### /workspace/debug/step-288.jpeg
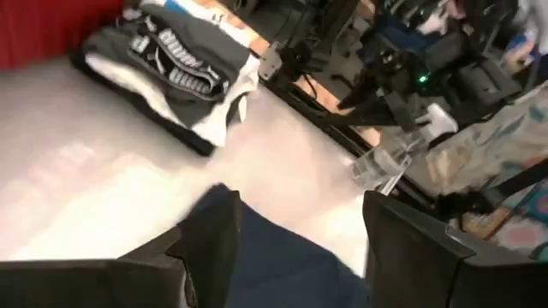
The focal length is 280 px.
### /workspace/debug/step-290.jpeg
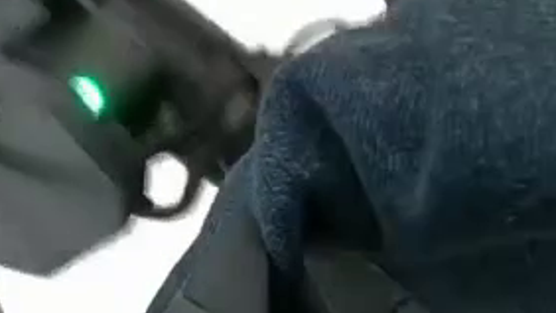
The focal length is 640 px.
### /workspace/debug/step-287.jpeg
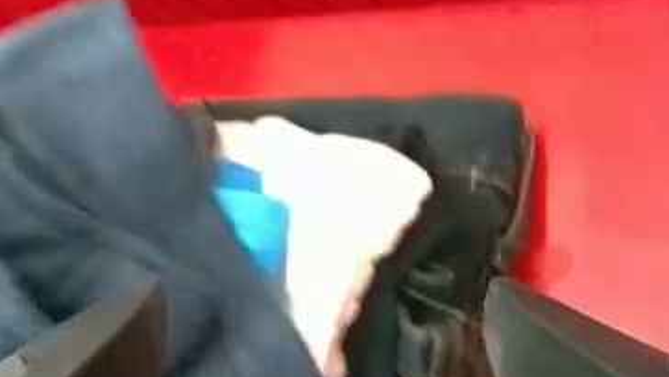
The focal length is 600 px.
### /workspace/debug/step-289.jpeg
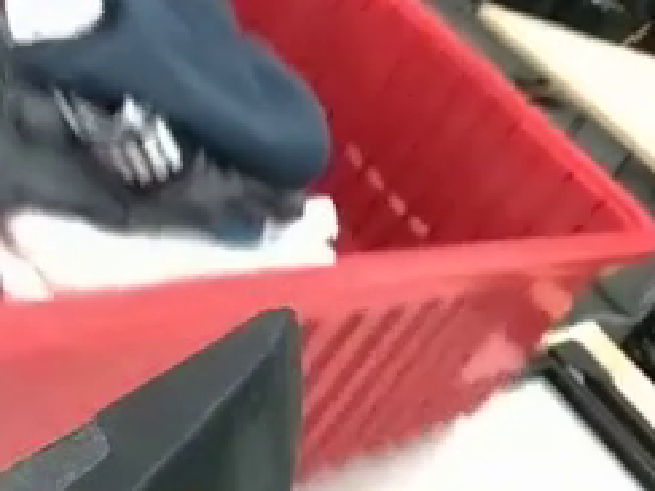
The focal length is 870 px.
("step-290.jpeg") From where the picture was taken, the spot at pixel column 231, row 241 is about 9.2 centimetres away.
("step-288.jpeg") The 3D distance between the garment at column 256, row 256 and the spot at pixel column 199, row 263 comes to 42.7 centimetres.
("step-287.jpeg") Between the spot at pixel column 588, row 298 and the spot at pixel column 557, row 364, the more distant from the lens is the spot at pixel column 588, row 298.
